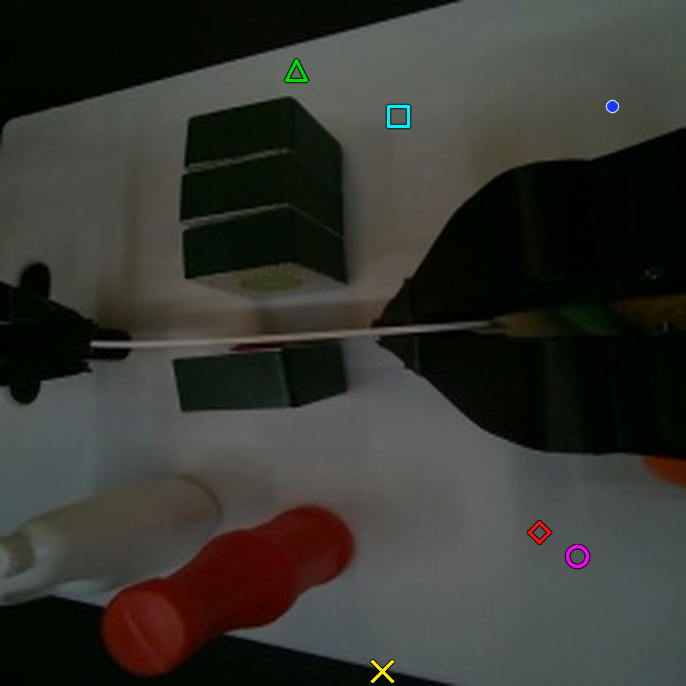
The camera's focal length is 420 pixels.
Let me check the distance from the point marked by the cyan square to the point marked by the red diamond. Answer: 0.186 m.
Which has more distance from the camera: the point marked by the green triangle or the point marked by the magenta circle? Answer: The point marked by the green triangle.
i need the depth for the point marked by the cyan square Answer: 0.194 m.
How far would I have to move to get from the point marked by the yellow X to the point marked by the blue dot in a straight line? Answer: 0.248 m.
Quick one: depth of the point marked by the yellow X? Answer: 0.174 m.
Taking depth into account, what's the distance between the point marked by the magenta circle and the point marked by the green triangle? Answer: 0.238 m.
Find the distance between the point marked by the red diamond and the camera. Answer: 0.165 m.
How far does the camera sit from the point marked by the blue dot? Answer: 0.174 m.
